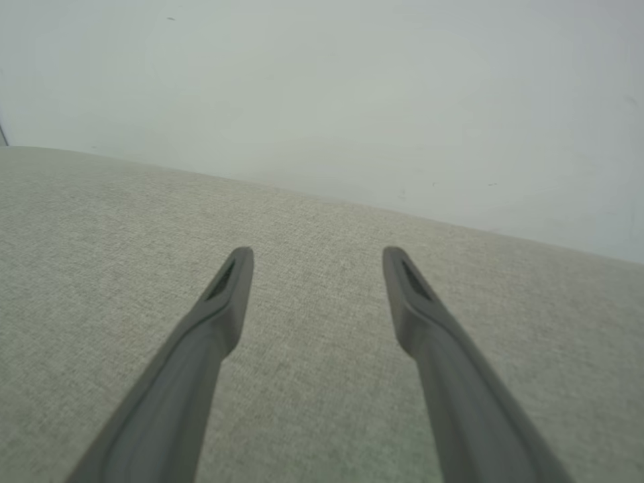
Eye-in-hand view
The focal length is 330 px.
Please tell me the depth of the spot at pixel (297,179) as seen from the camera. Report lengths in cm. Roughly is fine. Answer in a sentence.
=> In this image, the depth of the spot at pixel (297,179) is roughly 52 centimeters.
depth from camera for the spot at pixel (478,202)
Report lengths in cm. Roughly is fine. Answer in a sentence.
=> The spot at pixel (478,202) sits 44 centimeters from the camera.
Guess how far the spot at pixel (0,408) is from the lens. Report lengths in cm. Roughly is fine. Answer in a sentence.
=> The spot at pixel (0,408) is at a depth of 11 centimeters.
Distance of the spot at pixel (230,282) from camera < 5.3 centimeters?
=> No
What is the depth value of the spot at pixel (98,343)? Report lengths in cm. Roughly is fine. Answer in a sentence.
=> In camera coordinates, the spot at pixel (98,343) has a depth of 14 centimeters.
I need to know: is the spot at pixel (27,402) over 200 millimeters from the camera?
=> No
